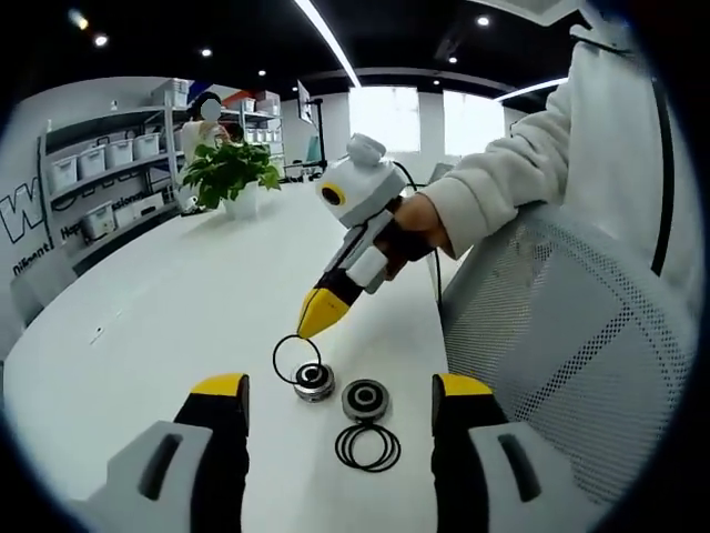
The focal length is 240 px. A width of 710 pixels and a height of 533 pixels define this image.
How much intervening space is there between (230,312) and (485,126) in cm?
605.1

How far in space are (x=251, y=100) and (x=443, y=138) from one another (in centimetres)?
407.4

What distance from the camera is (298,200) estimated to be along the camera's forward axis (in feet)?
3.062

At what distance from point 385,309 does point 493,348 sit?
0.512 ft

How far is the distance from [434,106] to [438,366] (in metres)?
5.748

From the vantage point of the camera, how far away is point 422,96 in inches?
158.93

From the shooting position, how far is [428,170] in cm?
483.2

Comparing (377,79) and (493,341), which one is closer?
(493,341)

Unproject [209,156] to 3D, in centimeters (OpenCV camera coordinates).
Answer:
(-50.7, -41.1, 65.5)

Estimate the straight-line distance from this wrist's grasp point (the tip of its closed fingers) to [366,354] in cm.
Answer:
14.1

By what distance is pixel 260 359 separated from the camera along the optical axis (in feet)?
0.804

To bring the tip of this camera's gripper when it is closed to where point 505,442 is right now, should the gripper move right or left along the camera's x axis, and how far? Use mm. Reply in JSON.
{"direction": "right", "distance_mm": 45}

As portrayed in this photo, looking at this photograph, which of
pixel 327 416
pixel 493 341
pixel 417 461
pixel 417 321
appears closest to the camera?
pixel 417 461

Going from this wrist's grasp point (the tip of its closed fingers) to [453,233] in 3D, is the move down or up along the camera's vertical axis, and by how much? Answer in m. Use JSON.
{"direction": "up", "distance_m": 0.097}

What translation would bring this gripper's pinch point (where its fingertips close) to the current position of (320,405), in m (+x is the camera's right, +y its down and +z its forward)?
(-0.032, 0.070, 0.079)

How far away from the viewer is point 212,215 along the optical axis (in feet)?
2.853

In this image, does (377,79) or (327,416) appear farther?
(377,79)

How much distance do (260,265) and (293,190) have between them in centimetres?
84.5

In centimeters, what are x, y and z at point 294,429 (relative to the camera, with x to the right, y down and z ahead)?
(-5.1, 14.4, 17.2)

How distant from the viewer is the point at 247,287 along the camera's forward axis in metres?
0.381

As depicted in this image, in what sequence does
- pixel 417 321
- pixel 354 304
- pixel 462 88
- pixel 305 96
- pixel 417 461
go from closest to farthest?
pixel 417 461
pixel 417 321
pixel 354 304
pixel 305 96
pixel 462 88

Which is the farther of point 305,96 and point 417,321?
point 305,96

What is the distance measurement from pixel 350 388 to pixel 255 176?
0.755 meters

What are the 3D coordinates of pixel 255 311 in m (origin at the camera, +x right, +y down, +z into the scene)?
(-0.139, 0.060, 0.322)

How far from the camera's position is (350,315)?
310 mm

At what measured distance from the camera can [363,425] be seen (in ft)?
0.567

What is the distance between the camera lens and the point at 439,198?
0.726ft
